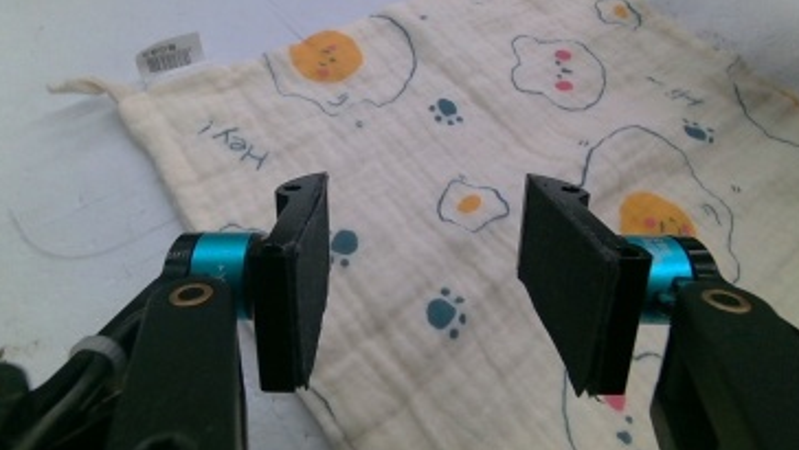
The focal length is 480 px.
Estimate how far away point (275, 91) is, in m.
0.224
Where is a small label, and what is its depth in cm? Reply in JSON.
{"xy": [174, 51], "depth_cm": 23.0}
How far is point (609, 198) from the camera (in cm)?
20.5
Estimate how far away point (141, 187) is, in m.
0.188
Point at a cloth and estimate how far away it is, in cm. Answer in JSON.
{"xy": [521, 73], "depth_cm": 24.7}
